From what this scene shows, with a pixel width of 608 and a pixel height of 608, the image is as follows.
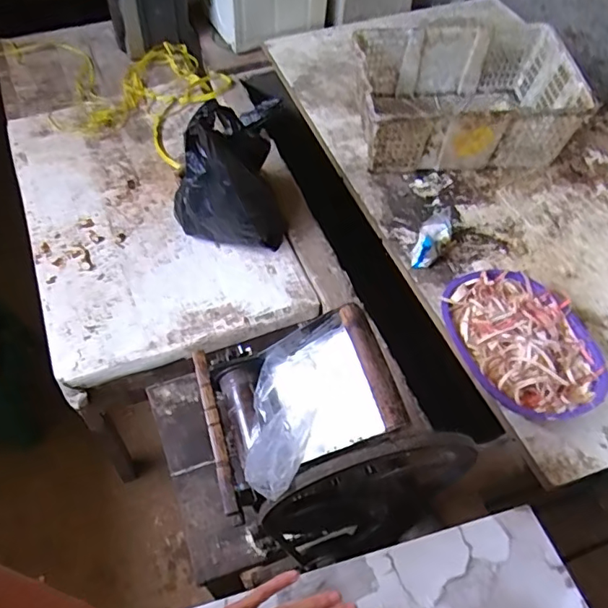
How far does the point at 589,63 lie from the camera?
1.58 meters

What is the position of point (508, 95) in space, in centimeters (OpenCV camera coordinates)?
(53.0, -54.1, 148.0)

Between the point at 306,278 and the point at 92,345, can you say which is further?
the point at 306,278

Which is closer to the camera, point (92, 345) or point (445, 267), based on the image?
point (92, 345)

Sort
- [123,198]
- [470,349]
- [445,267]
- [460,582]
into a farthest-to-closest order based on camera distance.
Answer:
[123,198]
[445,267]
[470,349]
[460,582]

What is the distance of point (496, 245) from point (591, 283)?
195mm

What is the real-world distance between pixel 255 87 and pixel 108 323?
3.133 ft

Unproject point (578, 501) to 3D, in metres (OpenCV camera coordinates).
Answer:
(0.506, 0.369, 0.989)

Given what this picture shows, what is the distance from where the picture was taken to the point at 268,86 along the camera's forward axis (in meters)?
1.65

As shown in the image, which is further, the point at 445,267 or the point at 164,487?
the point at 164,487

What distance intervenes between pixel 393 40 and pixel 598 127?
55.8cm

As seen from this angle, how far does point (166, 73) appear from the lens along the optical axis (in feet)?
5.57

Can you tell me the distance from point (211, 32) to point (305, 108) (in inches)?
24.28

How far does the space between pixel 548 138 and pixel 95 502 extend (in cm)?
147.5

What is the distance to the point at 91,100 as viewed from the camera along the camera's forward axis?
1.51m

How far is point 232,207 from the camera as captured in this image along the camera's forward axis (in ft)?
3.41

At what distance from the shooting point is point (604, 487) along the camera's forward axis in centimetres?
98.0

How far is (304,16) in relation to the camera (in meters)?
1.66

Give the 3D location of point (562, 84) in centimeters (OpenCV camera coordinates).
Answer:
(58.8, -50.0, 131.0)

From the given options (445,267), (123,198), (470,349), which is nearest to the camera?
(470,349)

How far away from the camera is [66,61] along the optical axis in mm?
1731

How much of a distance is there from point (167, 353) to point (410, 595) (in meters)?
0.63

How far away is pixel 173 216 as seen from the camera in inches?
48.74
